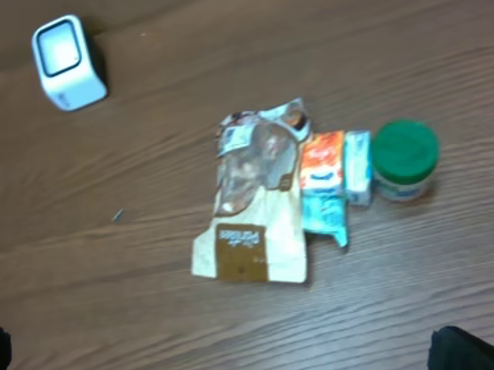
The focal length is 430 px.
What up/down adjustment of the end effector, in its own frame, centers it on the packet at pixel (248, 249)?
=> down 196 millimetres
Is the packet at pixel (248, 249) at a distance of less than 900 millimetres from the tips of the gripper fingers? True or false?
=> true
